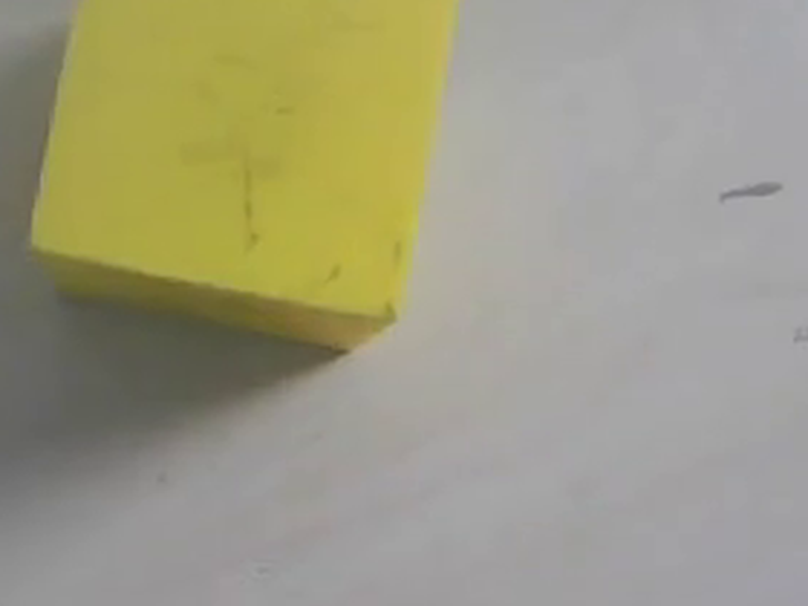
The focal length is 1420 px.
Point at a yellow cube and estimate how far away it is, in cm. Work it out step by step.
Location: (258, 64)
Edges: (60, 83), (427, 160)
Apparent size = sqrt((427 - 60)^2 + (160 - 83)^2) = 375 px
Physical size ≈ 6.0 cm
Depth = focal length * physical size / apparent size = 1420 * 6.0 / 375 = 22.7 cm
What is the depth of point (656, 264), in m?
0.300
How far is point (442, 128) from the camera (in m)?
0.296
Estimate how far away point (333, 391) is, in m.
0.290
